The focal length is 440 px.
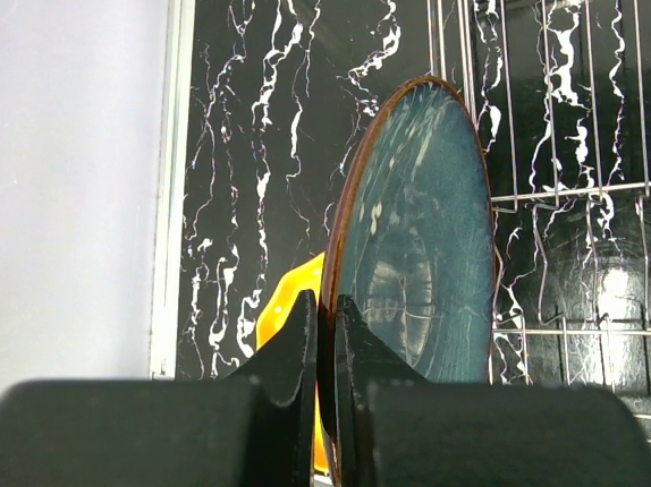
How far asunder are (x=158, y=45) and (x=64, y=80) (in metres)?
0.149

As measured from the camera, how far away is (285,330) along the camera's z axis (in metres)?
0.107

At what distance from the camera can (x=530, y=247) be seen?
36.7 cm

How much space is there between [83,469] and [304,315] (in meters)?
0.088

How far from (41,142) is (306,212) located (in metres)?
0.287

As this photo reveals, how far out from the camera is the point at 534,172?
0.366m

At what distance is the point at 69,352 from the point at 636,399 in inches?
23.29

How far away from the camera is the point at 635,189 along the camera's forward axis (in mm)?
334

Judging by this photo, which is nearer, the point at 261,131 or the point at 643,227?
the point at 643,227

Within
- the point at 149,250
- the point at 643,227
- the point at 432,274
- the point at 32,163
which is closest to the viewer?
the point at 432,274

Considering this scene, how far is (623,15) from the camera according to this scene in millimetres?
338

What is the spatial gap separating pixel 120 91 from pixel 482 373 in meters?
0.522

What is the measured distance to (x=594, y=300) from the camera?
1.136ft

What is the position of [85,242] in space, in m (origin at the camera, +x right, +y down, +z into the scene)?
(-0.281, -0.001, 0.524)

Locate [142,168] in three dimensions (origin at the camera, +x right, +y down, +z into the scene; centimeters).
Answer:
(-24.1, -9.9, 58.9)

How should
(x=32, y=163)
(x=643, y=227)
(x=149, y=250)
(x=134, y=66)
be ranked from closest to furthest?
(x=643, y=227) → (x=32, y=163) → (x=134, y=66) → (x=149, y=250)

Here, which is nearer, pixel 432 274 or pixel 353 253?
pixel 353 253

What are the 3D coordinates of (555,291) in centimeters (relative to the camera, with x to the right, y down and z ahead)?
(19.1, 4.0, 35.9)

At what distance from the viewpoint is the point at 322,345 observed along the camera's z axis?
0.124 m

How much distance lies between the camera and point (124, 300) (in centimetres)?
57.9

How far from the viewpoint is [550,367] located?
36.0cm

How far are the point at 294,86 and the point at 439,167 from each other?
293mm

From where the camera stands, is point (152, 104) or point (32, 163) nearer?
point (32, 163)
